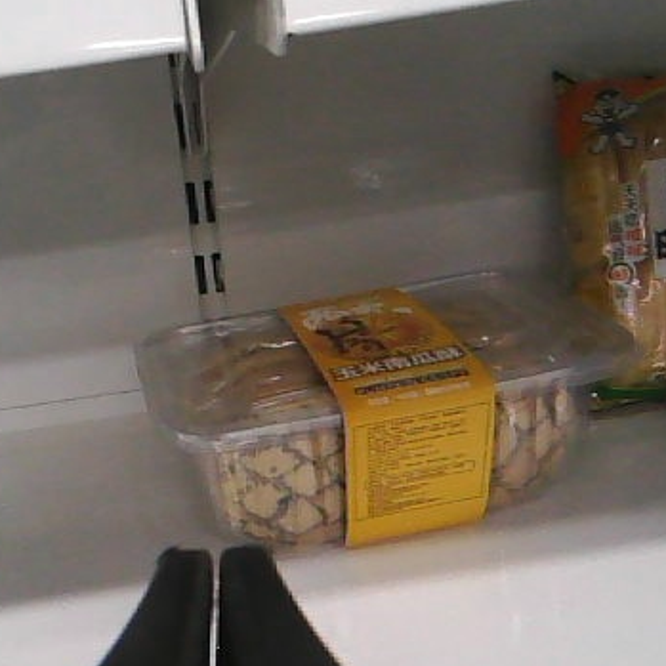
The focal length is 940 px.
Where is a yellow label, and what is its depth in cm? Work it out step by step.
Location: (413, 392)
Opposite edges: (344, 423), (493, 381)
Size in pixels = √((493 - 344)² + (423 - 381)²) = 155 px
Physical size ≈ 7.2 cm
Depth = focal length · physical size / size in pixels = 940 · 7.2 / 155 = 43.7 cm
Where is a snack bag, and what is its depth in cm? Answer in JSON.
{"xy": [663, 201], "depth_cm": 56.8}
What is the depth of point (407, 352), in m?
0.476
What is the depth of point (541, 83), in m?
0.595
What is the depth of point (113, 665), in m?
0.088
